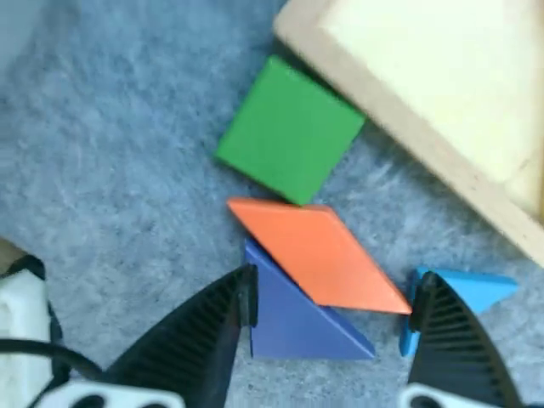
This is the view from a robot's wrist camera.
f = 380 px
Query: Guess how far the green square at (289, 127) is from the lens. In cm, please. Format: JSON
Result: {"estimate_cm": 11.8}
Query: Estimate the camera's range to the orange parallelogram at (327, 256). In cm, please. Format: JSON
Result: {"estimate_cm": 13.1}
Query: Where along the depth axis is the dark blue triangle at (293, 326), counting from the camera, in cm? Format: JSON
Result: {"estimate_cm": 14.2}
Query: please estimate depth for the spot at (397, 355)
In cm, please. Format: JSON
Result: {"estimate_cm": 15.2}
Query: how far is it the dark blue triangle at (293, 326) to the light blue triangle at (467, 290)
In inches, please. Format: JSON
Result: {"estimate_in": 2.5}
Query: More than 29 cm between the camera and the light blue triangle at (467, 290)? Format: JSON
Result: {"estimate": false}
